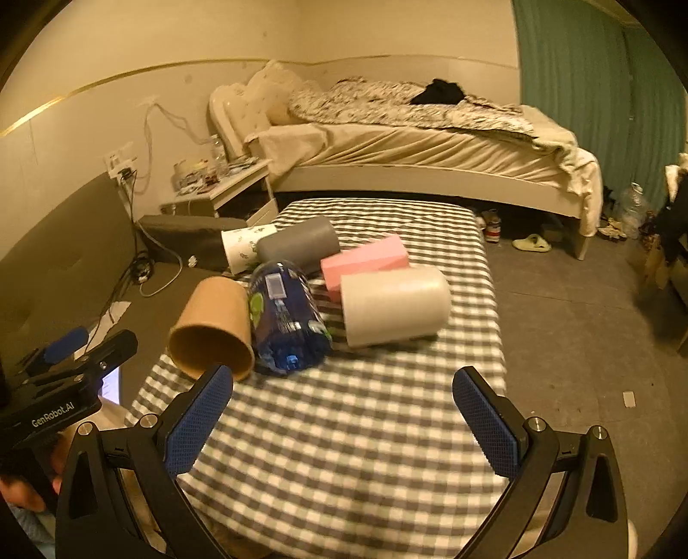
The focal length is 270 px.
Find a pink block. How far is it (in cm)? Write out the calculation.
Position in the image: (366, 260)
Edges: (325, 281), (407, 252)
Span in pixels = √((407 - 325)² + (281 - 252)²) = 87 px
Actual span ≈ 9.4 cm
Depth = focal length × actual span / span in pixels = 270 × 9.4 / 87 = 29.2 cm
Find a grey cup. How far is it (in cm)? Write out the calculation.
Position in the image: (298, 242)
Edges: (263, 263), (337, 237)
Span in pixels = √((337 - 263)² + (263 - 237)²) = 78 px
Actual span ≈ 9.9 cm
Depth = focal length × actual span / span in pixels = 270 × 9.9 / 78 = 34.3 cm
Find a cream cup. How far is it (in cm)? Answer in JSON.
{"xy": [394, 310], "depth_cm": 22.7}
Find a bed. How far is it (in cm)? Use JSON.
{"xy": [430, 142], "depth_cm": 101.5}
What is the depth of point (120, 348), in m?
0.12
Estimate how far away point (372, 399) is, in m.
0.22
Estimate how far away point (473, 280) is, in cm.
31.7
